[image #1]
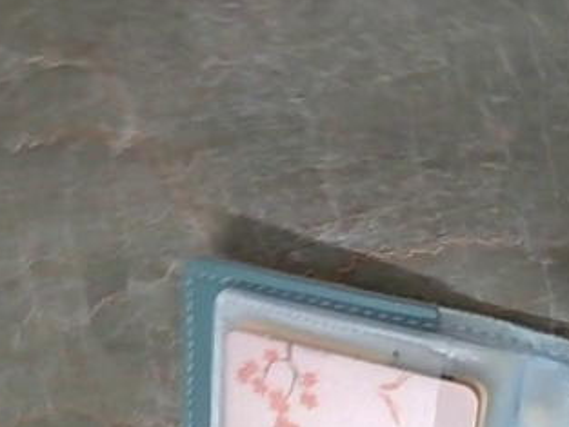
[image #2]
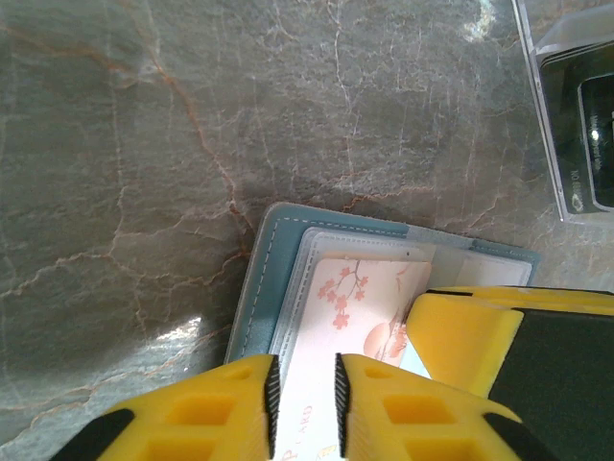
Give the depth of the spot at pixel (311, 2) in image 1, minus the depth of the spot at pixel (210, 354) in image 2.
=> 0.032 m
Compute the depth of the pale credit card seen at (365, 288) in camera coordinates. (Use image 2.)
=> roughly 0.115 m
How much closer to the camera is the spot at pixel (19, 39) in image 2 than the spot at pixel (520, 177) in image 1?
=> 0.053 m
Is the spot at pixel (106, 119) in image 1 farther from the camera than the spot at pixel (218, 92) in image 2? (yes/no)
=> yes
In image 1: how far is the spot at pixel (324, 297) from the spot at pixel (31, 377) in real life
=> roughly 0.122 m
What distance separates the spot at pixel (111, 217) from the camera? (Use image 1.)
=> roughly 0.187 m
